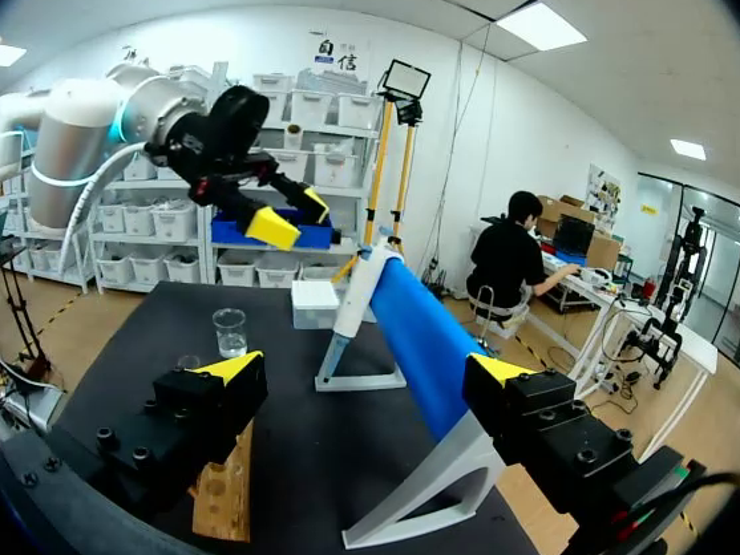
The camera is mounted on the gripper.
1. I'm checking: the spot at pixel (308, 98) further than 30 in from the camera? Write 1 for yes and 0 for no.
1
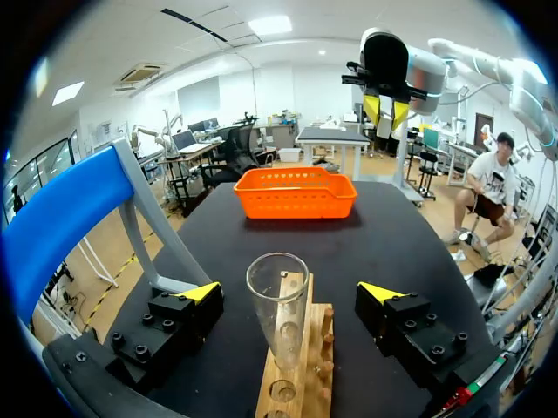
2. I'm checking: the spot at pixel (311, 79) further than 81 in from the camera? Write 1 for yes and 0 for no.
1
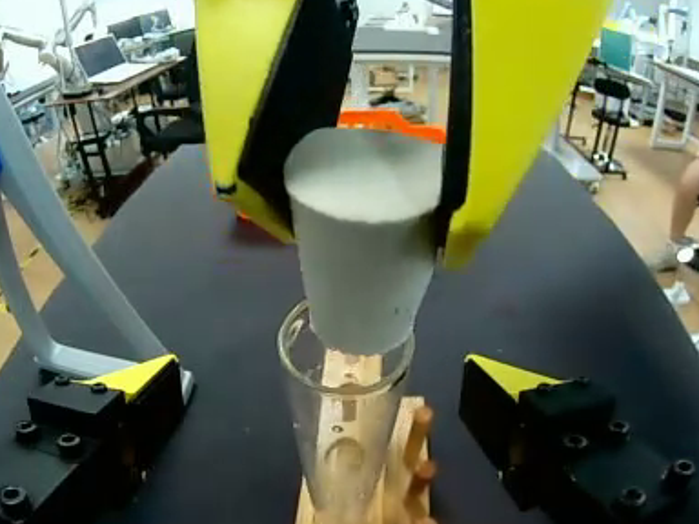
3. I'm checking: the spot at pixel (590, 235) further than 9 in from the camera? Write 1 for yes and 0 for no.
1
